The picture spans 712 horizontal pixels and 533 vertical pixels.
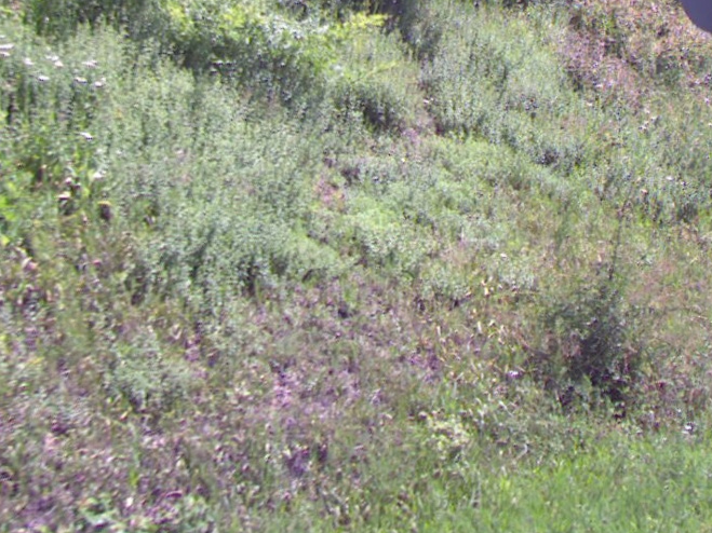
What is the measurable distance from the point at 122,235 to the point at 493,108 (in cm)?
397

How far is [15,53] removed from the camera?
212 inches

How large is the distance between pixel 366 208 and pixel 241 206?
1031 mm

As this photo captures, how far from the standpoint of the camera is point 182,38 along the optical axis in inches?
247

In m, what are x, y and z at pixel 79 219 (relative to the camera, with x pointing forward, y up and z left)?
(4.76, 0.20, 1.24)

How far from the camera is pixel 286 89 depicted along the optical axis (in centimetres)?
651

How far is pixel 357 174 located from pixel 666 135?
10.9 ft

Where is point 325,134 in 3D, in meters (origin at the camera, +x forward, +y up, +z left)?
(6.40, 0.76, 0.18)

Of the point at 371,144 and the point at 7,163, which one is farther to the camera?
the point at 371,144

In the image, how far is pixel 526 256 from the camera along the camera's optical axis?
6246 mm

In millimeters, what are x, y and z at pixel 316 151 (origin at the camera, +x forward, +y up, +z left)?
(6131, 639, 232)

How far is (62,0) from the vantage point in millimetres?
6094

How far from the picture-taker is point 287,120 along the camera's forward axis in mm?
6248

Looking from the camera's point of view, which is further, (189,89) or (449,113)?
(449,113)

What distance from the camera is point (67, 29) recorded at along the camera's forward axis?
597 centimetres

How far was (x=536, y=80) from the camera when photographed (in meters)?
8.49

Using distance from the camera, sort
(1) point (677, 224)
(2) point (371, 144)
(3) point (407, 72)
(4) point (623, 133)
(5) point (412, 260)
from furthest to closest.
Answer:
(4) point (623, 133) > (1) point (677, 224) > (3) point (407, 72) > (2) point (371, 144) > (5) point (412, 260)

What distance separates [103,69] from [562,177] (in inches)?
135

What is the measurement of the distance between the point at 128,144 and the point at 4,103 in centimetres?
67

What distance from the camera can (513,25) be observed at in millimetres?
9309

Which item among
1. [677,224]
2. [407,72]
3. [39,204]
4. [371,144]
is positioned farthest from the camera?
[677,224]

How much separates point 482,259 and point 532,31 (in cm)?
390

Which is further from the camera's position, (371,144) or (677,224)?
(677,224)
